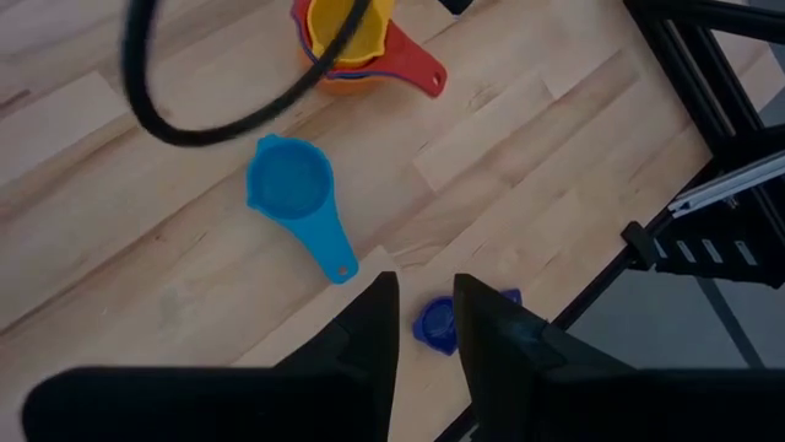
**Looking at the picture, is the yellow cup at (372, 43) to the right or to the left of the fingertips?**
left

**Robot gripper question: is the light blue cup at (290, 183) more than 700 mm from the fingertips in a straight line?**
no

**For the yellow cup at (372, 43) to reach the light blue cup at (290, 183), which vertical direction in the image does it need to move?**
down

